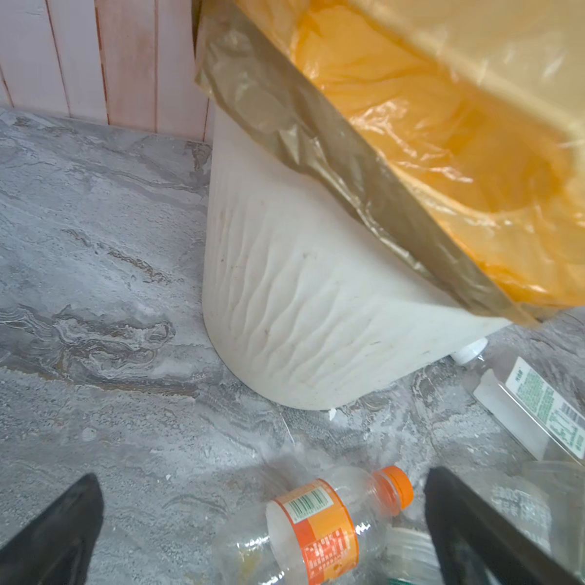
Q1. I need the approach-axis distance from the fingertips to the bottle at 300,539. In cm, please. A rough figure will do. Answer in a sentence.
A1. Counting only the direction the gripper points, the bottle at 300,539 is ahead of the jaw tips by 6cm.

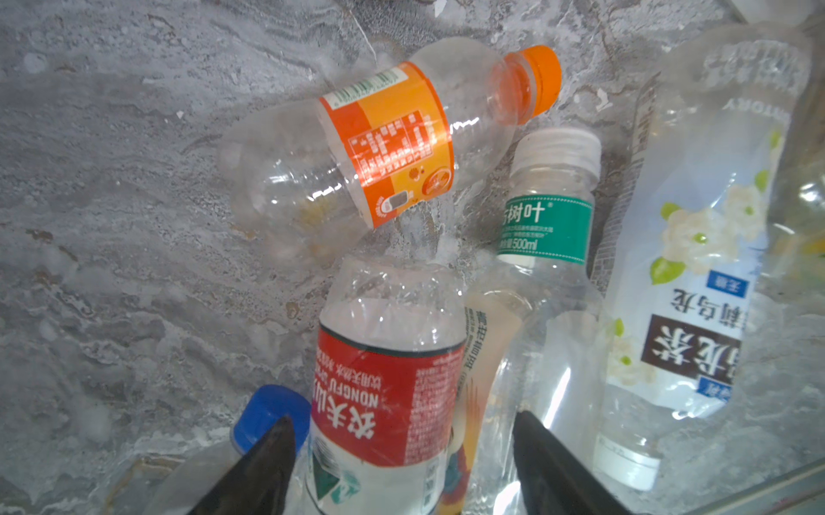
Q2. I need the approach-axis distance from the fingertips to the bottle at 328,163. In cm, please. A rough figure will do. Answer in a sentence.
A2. Counting only the direction the gripper points, the bottle at 328,163 is ahead of the jaw tips by 5cm.

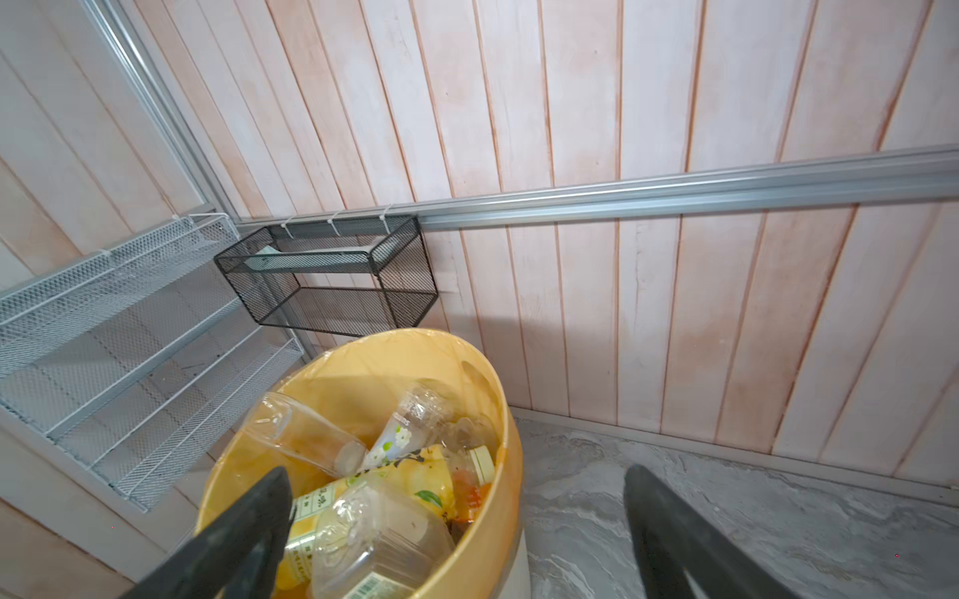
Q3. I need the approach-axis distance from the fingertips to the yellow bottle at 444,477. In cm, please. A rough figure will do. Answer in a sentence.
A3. Counting only the direction the gripper points, the yellow bottle at 444,477 is ahead of the jaw tips by 14cm.

